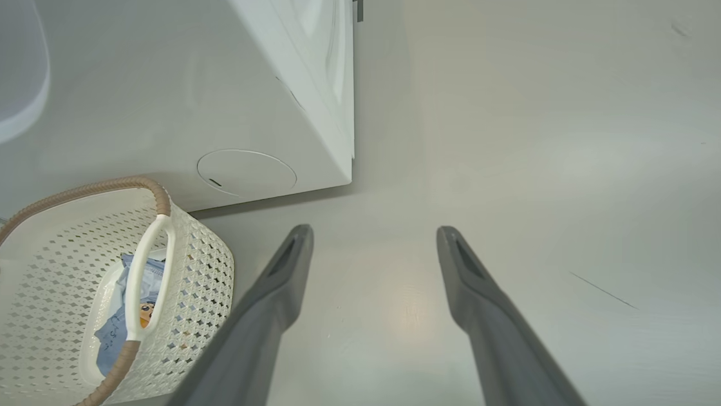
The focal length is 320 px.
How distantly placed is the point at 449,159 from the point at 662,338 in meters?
0.27

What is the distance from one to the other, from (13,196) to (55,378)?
0.759 feet

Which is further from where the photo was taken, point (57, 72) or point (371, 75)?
point (371, 75)

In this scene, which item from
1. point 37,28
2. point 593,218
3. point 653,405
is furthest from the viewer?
point 593,218

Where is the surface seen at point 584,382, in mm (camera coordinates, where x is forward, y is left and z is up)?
(269, -195, -156)

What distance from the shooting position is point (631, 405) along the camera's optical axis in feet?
0.83

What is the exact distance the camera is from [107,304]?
0.44m

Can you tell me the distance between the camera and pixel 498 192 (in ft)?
1.20

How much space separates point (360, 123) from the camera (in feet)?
1.53

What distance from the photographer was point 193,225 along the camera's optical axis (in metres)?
0.34

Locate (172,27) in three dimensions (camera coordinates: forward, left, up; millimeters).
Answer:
(200, 122, 113)

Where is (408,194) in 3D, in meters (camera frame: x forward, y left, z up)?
(0.395, -0.059, 0.011)

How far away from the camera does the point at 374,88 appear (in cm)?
49.3

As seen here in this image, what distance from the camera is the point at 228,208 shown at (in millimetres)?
459

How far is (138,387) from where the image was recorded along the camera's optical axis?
26.5cm

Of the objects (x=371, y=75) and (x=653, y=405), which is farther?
(x=371, y=75)

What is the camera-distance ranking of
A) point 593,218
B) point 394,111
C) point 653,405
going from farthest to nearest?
point 394,111 > point 593,218 > point 653,405

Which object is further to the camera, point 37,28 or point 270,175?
point 270,175

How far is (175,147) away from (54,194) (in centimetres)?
21.2

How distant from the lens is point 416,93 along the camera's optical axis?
1.530 feet

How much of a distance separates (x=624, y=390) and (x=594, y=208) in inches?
6.71

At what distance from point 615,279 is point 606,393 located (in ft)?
0.33

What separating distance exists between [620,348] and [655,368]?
0.095 ft
